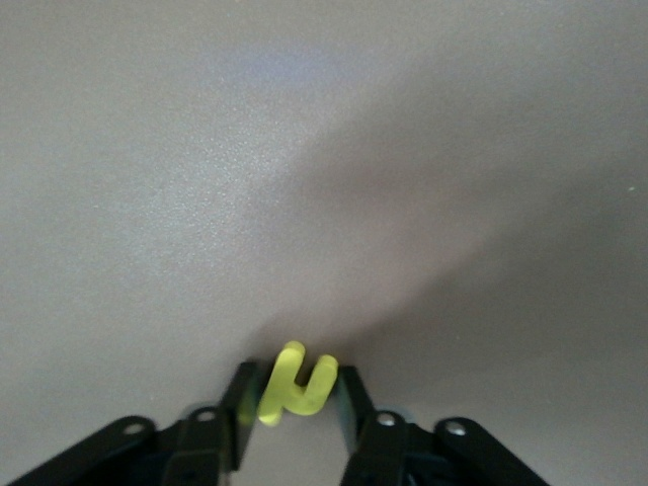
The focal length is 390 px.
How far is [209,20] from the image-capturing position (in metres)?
0.14

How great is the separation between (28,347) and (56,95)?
0.11 m

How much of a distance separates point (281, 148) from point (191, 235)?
0.05 metres

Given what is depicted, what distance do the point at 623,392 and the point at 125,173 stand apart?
206 mm

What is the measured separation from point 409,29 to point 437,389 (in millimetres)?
131

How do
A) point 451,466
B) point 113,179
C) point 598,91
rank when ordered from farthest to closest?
1. point 113,179
2. point 598,91
3. point 451,466

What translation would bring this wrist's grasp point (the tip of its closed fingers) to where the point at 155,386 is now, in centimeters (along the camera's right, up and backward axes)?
(-6.2, 0.0, -0.1)

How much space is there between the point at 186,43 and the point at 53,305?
0.12 meters

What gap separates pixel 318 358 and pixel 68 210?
4.57 inches

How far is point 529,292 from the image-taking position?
0.14 metres

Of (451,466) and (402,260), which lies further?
(402,260)

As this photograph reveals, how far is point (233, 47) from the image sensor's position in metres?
0.14

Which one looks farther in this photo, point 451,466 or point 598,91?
point 598,91

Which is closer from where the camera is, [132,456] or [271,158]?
[132,456]

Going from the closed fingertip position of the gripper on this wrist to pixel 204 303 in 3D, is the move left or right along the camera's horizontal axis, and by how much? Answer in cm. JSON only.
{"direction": "left", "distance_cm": 3.8}

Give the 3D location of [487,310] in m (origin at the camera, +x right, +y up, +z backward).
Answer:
(0.060, -0.024, -0.145)

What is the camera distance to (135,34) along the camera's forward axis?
0.461 feet

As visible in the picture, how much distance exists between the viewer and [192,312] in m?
0.16

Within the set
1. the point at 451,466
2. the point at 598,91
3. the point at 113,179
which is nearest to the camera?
the point at 451,466

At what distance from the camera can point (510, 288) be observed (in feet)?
0.47

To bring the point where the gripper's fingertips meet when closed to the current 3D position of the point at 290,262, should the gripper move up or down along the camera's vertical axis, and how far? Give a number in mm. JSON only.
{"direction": "up", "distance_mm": 53}

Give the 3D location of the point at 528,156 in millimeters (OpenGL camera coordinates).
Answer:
(69, 30, -134)

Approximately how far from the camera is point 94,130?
14.8 centimetres

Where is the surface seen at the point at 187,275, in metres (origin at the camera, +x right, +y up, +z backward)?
(-0.055, -0.012, -0.155)

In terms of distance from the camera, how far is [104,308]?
0.16 m

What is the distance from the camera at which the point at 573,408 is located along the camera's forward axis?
0.15 meters

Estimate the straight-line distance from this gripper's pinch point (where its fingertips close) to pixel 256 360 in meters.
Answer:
0.02
